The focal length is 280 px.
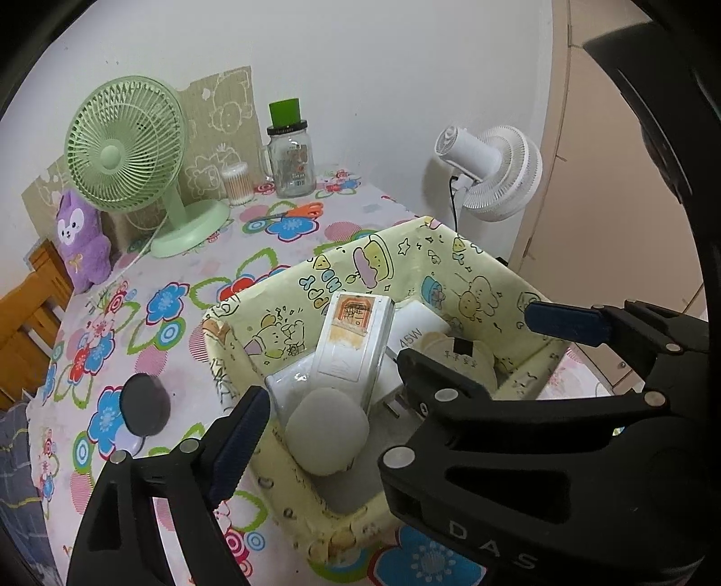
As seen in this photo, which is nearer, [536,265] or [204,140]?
[204,140]

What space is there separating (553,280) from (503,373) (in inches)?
45.32

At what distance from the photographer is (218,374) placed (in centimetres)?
12.8

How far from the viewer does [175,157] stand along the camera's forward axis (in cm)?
27.0

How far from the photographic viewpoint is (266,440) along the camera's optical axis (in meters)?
0.125

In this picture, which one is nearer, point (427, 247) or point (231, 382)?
point (231, 382)

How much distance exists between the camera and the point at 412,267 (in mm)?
242

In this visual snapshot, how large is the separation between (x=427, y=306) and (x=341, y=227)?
0.198 m

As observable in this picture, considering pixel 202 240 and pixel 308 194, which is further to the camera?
pixel 308 194

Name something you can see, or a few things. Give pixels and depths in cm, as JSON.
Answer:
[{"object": "grey-white rounded case", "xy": [327, 433], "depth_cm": 14.7}, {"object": "black disc", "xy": [144, 406], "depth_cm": 19.4}]

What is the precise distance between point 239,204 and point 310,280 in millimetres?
410

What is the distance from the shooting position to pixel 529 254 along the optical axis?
1.131m

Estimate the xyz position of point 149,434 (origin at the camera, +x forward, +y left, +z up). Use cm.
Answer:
(19.1, 20.8, -11.6)

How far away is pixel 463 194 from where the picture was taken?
2.165 feet

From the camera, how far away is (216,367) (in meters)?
0.131

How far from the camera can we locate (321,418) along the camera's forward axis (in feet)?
0.495

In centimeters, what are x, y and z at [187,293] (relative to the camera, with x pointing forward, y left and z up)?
(31.8, 23.6, 2.9)

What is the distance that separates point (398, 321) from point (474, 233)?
3.291 ft
